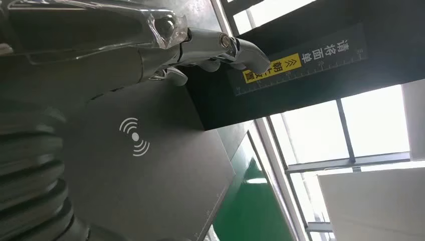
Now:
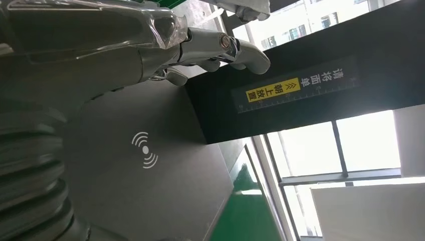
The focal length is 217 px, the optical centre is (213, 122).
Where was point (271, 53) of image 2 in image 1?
[266, 28]
